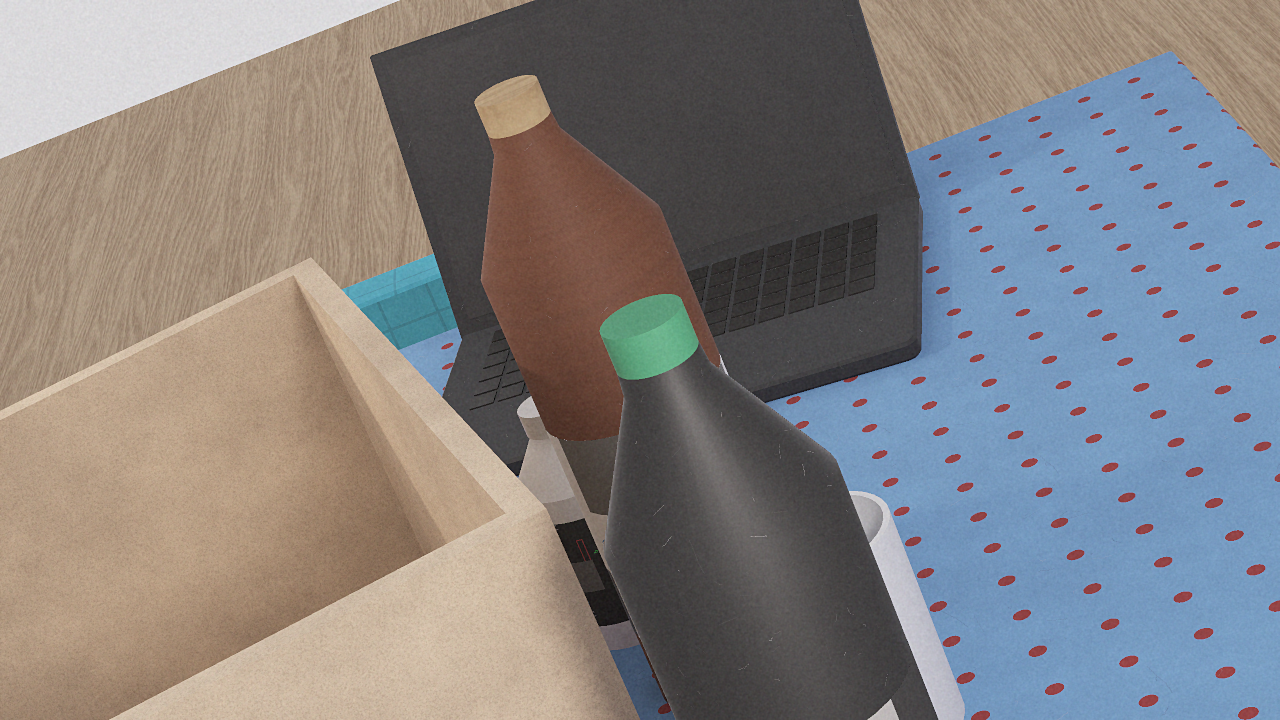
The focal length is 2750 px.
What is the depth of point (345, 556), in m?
1.443
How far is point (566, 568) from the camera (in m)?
1.054
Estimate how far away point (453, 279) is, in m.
1.812
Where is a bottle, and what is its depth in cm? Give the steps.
Pixel: (742, 546)
Endpoints: (614, 578), (846, 486)
Size in pixels = √((846 − 614)² + (578 − 486)²) = 250 px
Actual size ≈ 8.6 cm
Depth = focal length × actual size / size in pixels = 2750 × 8.6 / 250 = 94.6 cm
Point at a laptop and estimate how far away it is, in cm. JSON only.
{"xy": [722, 161], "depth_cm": 176.3}
